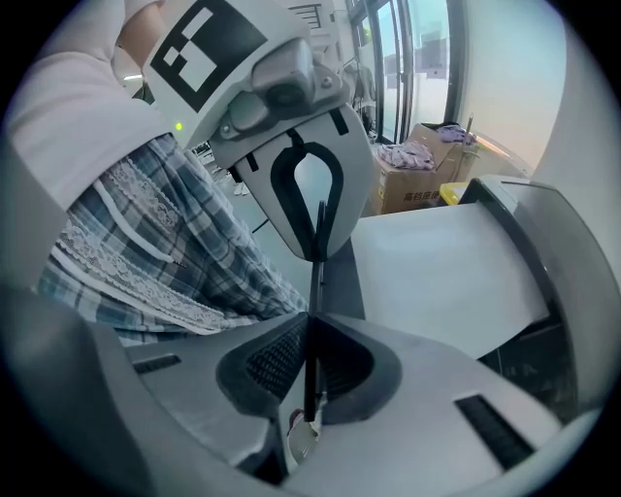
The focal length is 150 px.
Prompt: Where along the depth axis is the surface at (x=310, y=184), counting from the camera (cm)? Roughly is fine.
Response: 168 cm

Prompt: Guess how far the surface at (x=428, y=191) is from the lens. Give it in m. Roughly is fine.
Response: 0.93 m

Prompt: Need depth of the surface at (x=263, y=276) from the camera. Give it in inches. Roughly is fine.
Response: 12 in

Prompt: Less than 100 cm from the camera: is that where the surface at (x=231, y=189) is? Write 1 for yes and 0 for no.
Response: 0

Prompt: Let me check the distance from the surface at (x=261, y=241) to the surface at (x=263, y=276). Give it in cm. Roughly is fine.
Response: 115 cm

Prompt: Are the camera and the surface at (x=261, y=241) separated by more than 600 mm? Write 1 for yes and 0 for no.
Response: 1

